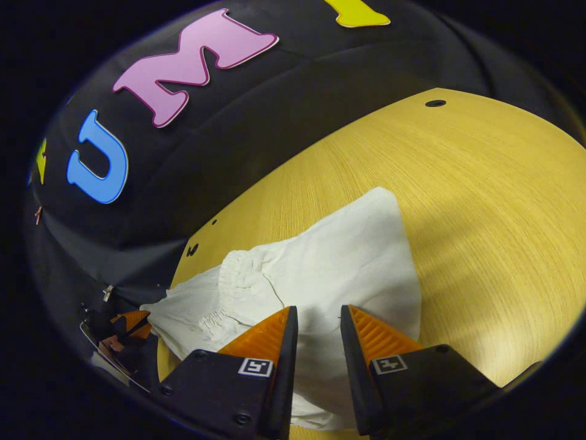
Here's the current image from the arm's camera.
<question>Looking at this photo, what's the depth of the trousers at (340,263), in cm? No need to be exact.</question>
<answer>19</answer>
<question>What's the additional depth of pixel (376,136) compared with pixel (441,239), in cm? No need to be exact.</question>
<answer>19</answer>
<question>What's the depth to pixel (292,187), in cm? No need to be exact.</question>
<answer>41</answer>
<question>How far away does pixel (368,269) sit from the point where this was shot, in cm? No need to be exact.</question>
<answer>16</answer>
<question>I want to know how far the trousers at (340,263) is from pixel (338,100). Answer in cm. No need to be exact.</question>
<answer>45</answer>
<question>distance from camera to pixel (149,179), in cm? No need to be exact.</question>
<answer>43</answer>
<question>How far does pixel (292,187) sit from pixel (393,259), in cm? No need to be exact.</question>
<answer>30</answer>
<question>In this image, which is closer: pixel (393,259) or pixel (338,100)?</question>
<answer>pixel (393,259)</answer>
